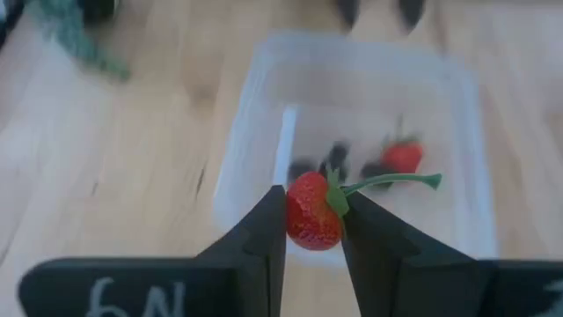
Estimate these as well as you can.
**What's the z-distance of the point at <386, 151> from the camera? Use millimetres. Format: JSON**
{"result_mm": 244}

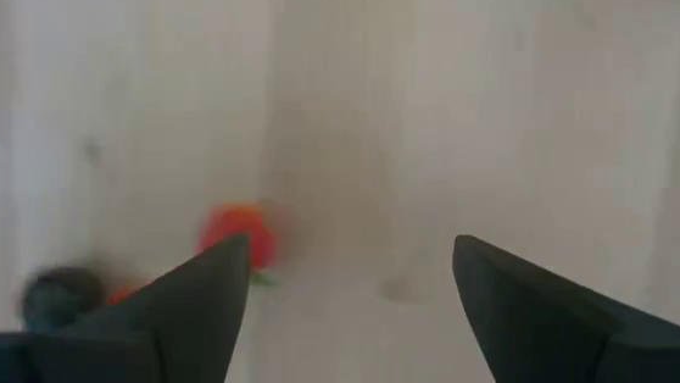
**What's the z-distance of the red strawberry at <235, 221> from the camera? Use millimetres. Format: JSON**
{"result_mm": 142}

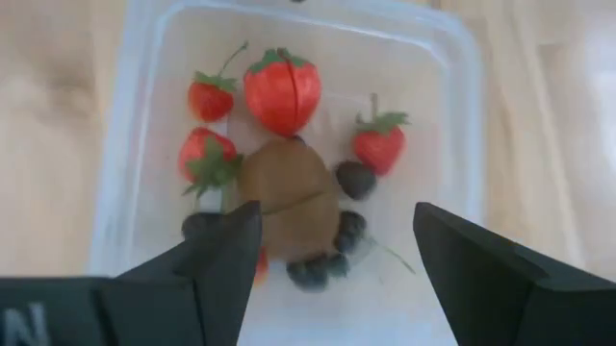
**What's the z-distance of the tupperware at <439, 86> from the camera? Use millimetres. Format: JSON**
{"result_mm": 236}

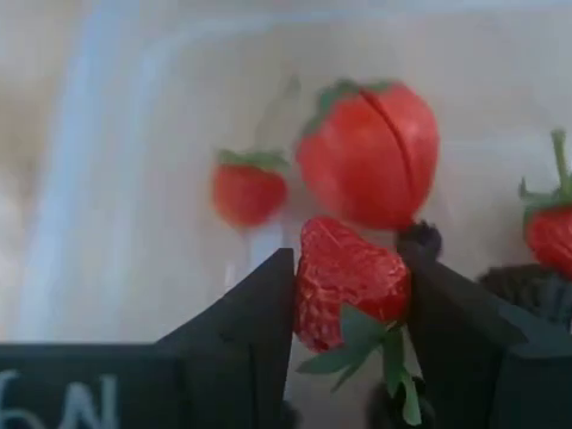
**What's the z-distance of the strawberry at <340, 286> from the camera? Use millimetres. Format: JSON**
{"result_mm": 91}

